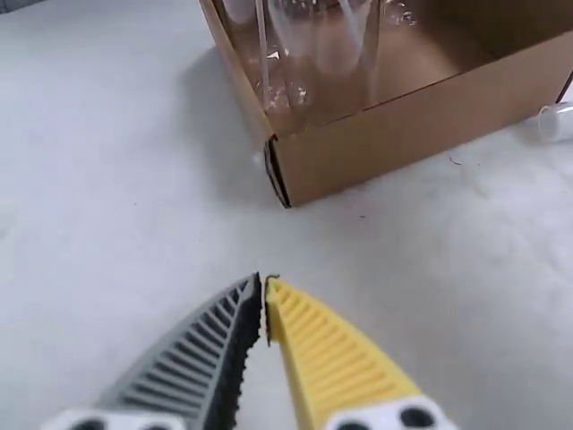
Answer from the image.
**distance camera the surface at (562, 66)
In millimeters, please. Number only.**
190

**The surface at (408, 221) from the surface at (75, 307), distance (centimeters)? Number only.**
16.8

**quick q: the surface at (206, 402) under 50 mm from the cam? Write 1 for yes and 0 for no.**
0

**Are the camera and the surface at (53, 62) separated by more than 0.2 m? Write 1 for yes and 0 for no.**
1

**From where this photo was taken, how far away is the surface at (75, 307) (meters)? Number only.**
0.198

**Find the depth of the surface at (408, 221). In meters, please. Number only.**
0.196

